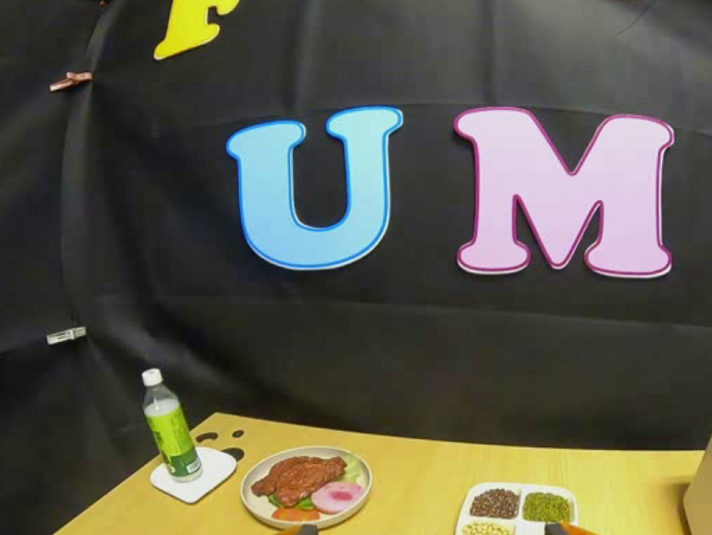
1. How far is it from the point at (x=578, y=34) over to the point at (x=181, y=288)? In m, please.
My estimate is 0.952 m.
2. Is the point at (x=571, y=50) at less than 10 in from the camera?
nope
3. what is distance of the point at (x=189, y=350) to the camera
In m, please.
Looks like 0.952 m.
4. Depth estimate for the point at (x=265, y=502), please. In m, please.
0.582 m or so.
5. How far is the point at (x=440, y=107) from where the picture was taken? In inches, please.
I'd estimate 28.6 in.
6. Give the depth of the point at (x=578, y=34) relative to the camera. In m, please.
The depth is 0.640 m.
